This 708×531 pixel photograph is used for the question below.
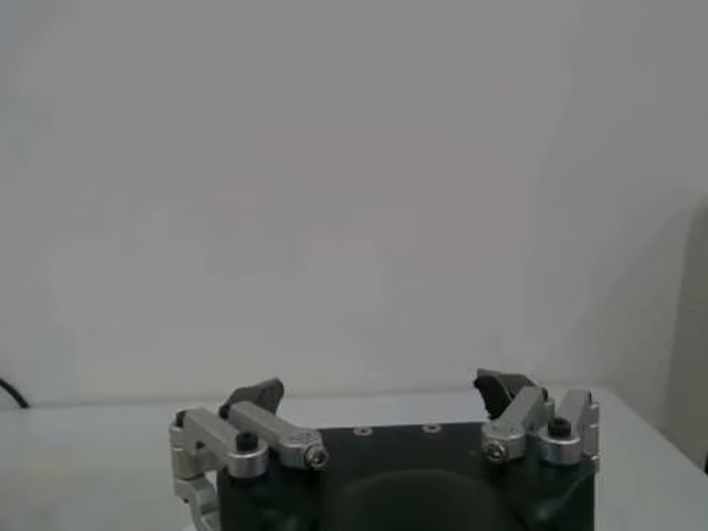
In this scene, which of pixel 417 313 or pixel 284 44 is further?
pixel 417 313

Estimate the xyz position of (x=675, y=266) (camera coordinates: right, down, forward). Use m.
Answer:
(0.369, 0.001, 0.539)

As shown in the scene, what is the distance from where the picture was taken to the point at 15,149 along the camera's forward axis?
55.1 centimetres

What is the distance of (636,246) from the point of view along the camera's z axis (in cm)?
53.8

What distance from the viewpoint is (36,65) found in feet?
1.746

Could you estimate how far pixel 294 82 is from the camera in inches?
20.52

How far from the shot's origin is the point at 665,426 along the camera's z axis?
57.0 centimetres

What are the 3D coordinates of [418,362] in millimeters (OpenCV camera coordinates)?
(79, 119, 580)

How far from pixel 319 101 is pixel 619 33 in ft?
1.063

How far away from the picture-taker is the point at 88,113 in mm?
539

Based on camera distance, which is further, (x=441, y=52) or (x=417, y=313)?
(x=417, y=313)

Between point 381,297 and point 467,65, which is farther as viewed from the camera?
point 381,297

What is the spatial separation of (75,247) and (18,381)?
0.678 feet

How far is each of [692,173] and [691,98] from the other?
0.080 metres

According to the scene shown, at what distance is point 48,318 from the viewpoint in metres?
0.592

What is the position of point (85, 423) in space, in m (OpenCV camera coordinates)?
(-0.318, 0.187, 0.555)

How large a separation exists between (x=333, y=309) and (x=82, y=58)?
1.305 feet

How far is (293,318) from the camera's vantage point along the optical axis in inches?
22.66

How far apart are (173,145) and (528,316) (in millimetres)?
457

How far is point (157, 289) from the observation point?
0.576m

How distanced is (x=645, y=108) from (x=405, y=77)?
0.855 ft
